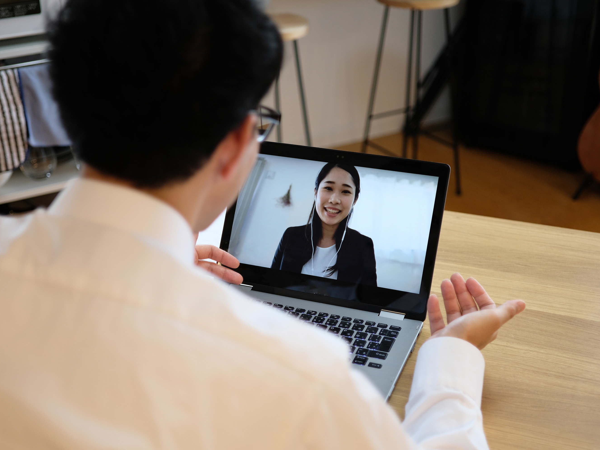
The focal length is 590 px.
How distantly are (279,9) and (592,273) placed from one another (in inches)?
89.3

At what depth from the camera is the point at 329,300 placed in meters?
0.88

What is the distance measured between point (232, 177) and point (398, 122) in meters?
3.17

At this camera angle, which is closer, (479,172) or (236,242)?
(236,242)

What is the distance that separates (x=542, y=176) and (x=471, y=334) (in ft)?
8.49

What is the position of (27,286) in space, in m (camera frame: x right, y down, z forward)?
(-0.20, 0.04, 0.42)

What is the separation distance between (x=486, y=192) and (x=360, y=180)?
7.02 feet

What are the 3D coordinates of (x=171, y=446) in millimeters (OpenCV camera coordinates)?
(-87, 149, 398)

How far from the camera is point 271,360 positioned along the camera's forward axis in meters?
0.40

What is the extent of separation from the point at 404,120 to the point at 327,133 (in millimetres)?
568

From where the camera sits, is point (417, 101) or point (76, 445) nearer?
point (76, 445)

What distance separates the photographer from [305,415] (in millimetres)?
401

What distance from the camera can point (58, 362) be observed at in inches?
15.9

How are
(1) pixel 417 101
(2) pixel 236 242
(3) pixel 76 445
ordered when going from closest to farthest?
(3) pixel 76 445 → (2) pixel 236 242 → (1) pixel 417 101

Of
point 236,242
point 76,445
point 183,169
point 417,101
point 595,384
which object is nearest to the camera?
point 76,445

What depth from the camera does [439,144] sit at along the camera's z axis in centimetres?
341

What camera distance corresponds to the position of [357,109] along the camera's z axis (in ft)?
11.1

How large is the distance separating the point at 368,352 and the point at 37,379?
0.45 metres

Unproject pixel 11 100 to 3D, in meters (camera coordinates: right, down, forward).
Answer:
(-0.87, -0.38, 1.77)

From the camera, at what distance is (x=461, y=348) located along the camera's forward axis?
2.12ft

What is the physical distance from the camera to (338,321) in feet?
2.74

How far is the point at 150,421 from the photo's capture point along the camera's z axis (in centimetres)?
40

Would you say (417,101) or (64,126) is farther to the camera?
(417,101)
